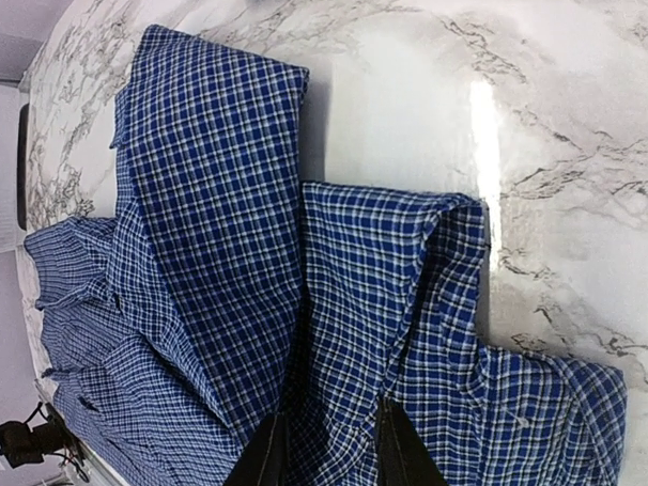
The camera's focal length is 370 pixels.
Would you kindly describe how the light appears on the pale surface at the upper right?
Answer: There is a bright, glossy streak of reflected light on the surface.
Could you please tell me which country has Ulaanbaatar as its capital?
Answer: Mongolia
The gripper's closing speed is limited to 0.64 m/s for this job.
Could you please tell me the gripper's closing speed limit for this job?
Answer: The gripper's closing speed limit is 0.64 m/s.
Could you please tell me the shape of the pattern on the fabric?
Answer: Small squares in a grid
What depth does the camera see the shirt at pixel (220, 149) at? Roughly is fine. Tell me briefly.
Answer: Somewhere near 15 centimeters.
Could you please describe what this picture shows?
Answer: A crumpled blue and white checked garment lies on a white marble-patterned surface, with two dark gripper fingers at the bottom edge.
